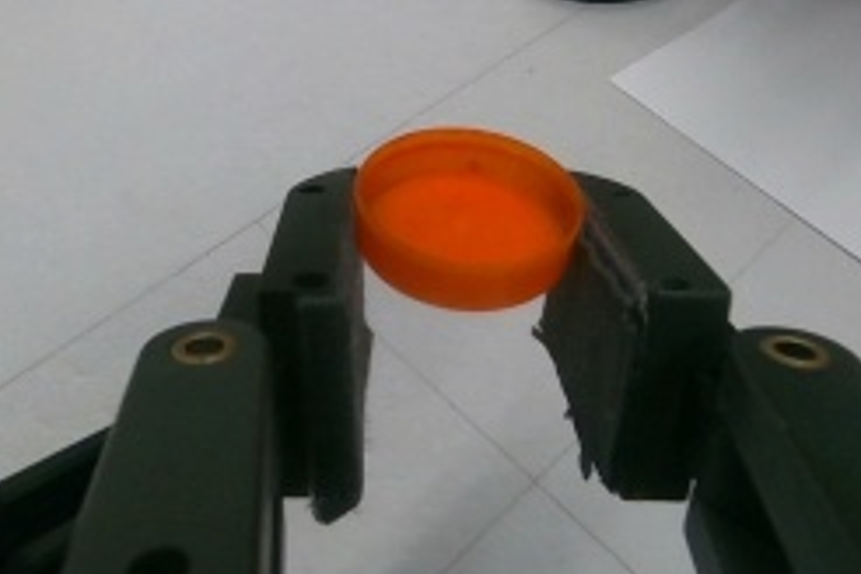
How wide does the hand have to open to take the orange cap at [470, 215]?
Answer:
It measures about 3.2 cm.
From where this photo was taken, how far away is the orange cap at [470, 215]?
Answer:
Around 11.2 cm.
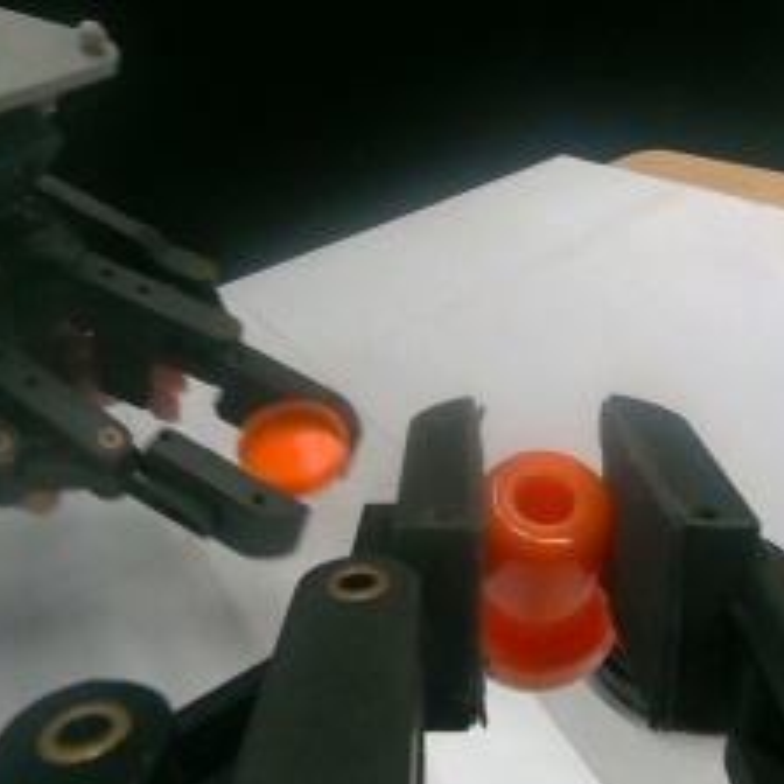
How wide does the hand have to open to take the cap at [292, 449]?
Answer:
It measures about 2.7 cm.
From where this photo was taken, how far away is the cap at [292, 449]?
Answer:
Around 18.7 cm.
